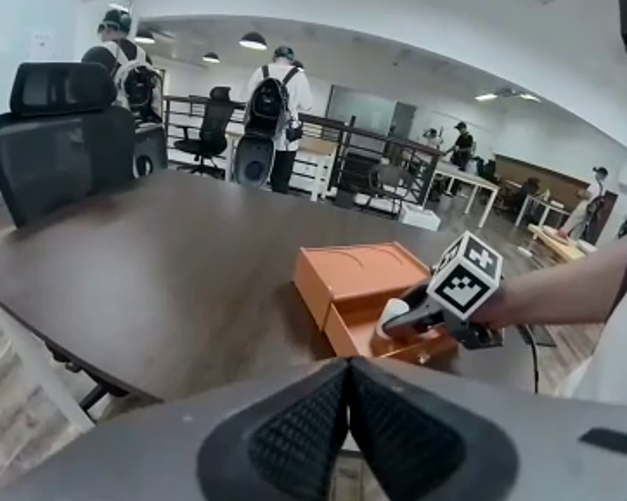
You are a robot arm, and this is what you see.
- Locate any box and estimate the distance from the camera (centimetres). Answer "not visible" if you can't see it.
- (355, 279), 45.9cm
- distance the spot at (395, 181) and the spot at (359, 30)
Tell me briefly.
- Around 196.2cm.
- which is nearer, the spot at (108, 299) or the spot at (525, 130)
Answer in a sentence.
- That would be the spot at (108, 299).
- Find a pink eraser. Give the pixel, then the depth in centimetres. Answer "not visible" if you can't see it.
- not visible
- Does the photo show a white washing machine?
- No
